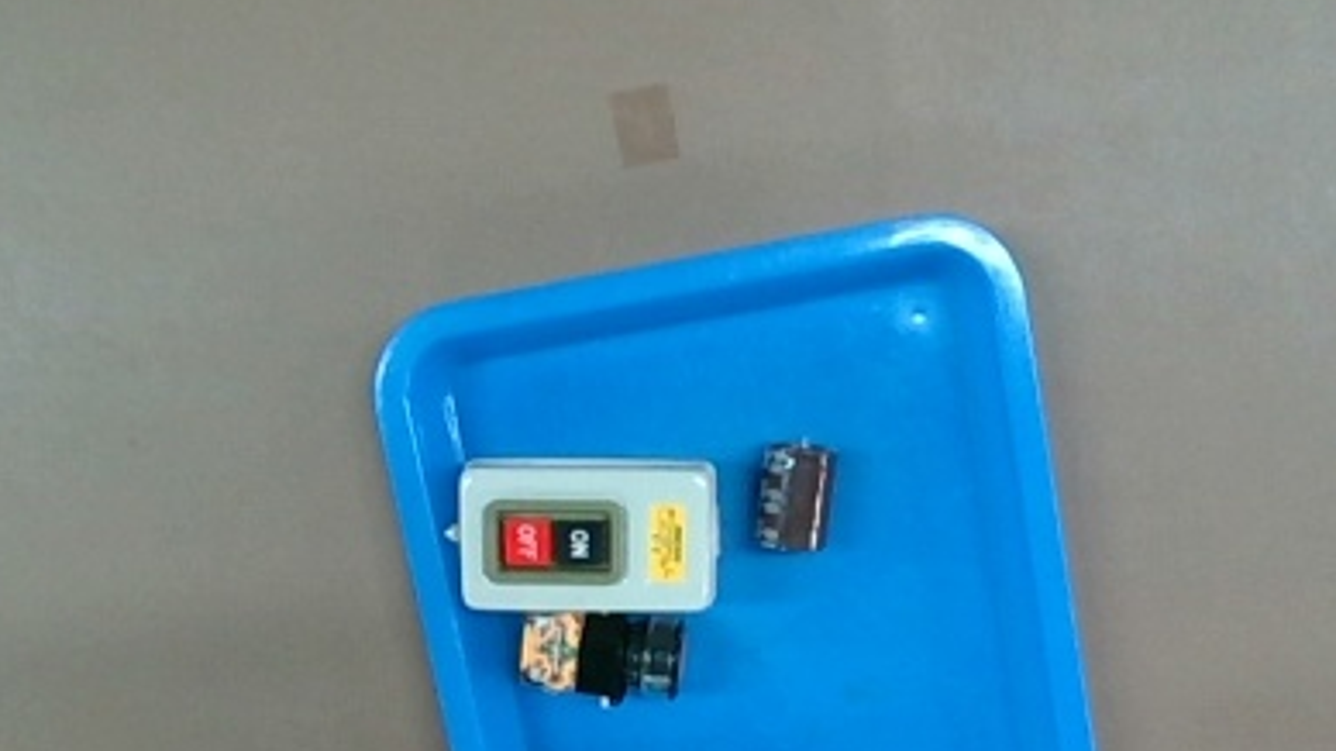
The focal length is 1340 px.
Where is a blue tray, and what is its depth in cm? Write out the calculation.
Location: (876, 738)
Opposite edges: (442, 704), (1065, 588)
Apparent size = √((1065 − 442)² + (704 − 588)²) = 634 px
Physical size ≈ 26.0 cm
Depth = focal length × physical size / apparent size = 1340 × 26.0 / 634 = 55.0 cm
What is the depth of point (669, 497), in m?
0.52
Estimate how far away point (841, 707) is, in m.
0.58
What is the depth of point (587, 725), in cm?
58.2
